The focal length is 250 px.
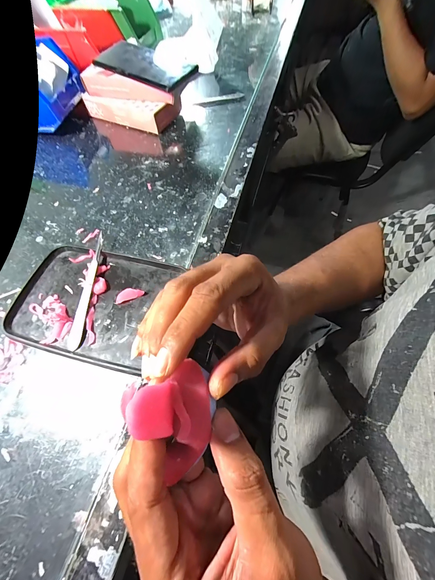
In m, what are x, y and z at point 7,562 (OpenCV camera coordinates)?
(-0.150, 0.194, 0.177)

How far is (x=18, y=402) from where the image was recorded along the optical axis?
0.751 feet

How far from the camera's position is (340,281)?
27.8 cm

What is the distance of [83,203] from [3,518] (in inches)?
13.14

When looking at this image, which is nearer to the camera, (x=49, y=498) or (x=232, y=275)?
(x=232, y=275)

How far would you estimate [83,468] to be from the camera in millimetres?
203

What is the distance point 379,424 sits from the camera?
0.606 ft

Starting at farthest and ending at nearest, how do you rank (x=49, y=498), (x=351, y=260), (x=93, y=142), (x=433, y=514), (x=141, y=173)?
(x=93, y=142) → (x=141, y=173) → (x=351, y=260) → (x=49, y=498) → (x=433, y=514)

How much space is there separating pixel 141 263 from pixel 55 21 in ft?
1.793

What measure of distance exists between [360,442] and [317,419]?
0.055 m

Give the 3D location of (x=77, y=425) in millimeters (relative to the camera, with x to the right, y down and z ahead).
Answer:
(-122, 118, 217)

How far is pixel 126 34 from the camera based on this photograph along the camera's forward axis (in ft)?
1.575

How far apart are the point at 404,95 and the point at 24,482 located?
3.030 feet

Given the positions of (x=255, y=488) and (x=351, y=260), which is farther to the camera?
(x=351, y=260)

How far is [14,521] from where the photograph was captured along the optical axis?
0.617 feet

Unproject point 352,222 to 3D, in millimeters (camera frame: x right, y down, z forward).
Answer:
(742, -373, 1365)

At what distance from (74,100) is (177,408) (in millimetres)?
509

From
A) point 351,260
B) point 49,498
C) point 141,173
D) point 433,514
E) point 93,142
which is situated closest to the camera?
point 433,514

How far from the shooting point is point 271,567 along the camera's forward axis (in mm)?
104

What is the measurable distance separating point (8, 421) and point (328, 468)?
0.937ft

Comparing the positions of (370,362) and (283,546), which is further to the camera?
(370,362)

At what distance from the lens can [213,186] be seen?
0.345 metres

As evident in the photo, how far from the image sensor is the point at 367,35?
2.098 feet
